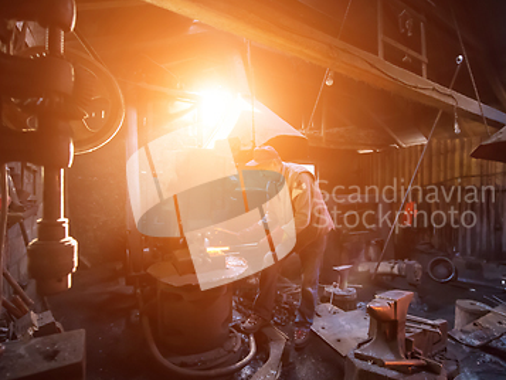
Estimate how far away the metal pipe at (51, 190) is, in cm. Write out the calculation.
Edges: (54, 168), (53, 220)
Actual size ~ 25.7 cm
Size in pixels = sqrt((54 - 53)**2 + (220 - 168)**2) = 52 px
Focal length ~ 290 px
Distance = focal length * actual size / size in pixels = 290 * 25.7 / 52 = 143.3 cm
